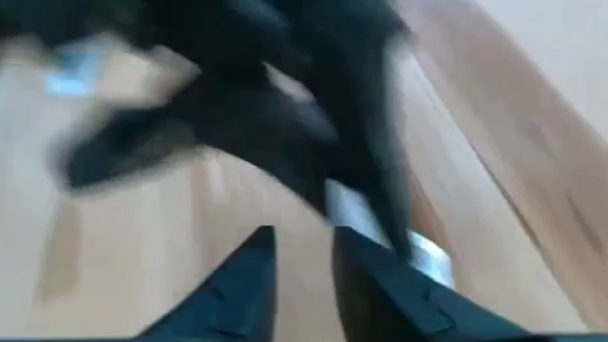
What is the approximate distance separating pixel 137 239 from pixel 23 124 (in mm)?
196

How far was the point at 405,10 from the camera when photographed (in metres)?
0.26

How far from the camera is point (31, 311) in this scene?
247 mm

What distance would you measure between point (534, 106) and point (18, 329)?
298 mm

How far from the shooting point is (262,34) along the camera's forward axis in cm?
12.4

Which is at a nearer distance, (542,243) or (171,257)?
(542,243)

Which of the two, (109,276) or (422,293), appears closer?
(422,293)

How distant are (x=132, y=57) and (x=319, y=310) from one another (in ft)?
0.85

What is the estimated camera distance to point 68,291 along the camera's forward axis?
0.804ft

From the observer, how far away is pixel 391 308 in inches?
2.71

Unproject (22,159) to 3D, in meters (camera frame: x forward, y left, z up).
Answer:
(0.328, 0.222, 0.009)

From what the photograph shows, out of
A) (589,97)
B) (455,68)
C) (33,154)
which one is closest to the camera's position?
(589,97)

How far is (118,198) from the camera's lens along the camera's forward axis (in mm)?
268

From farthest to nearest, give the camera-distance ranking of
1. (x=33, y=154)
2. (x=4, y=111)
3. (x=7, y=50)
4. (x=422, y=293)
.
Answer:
(x=7, y=50), (x=4, y=111), (x=33, y=154), (x=422, y=293)

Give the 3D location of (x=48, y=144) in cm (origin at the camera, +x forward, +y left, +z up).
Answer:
(32.6, 19.9, 2.1)

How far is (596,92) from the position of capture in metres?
0.20

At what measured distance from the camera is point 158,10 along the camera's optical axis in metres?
0.12

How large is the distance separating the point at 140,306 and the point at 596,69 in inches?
9.54

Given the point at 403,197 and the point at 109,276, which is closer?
the point at 403,197

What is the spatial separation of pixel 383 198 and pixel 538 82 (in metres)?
0.12

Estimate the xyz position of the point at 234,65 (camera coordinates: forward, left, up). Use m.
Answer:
(0.132, 0.021, 0.032)

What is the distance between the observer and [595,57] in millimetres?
205

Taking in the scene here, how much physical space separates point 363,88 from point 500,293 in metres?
0.10
